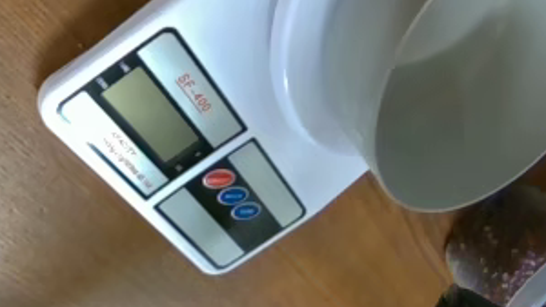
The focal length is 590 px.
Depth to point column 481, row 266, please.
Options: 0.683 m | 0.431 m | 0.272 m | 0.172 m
0.431 m
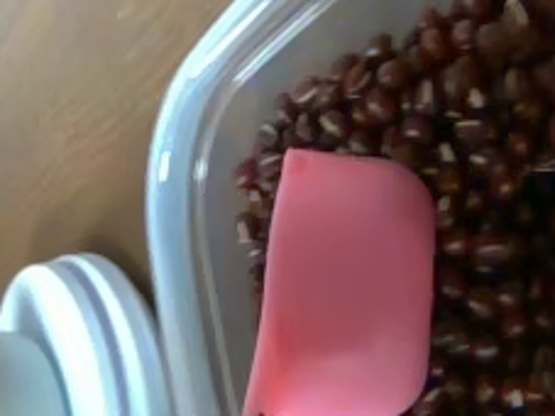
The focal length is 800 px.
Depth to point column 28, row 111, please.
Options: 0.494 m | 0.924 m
0.494 m
